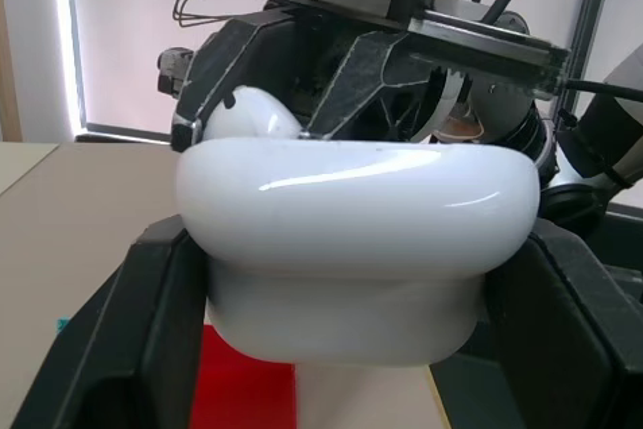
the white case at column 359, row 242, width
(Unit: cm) 4.5 cm
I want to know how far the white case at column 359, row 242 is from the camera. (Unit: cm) 7.5 cm
